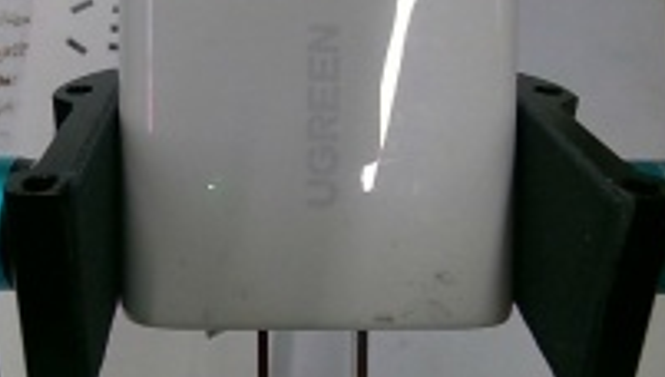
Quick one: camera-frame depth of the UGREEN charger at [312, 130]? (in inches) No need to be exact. 3 in.
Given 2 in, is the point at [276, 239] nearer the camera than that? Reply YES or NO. NO.
